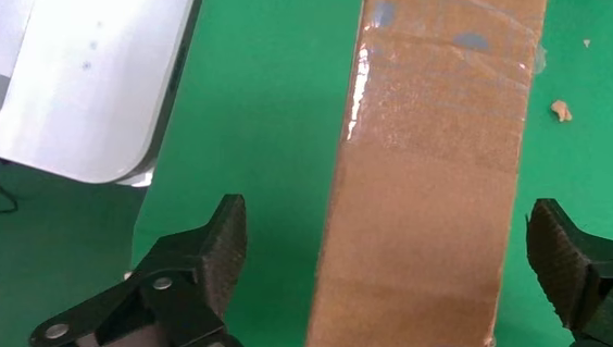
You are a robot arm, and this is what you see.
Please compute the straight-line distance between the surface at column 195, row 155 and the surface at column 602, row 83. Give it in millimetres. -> 311 mm
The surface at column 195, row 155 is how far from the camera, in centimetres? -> 38.9 cm
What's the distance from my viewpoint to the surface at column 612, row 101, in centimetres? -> 31.6 cm
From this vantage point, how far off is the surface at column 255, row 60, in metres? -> 0.382 m
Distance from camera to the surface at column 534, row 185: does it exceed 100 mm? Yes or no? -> yes
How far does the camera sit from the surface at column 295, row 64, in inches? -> 14.7 in
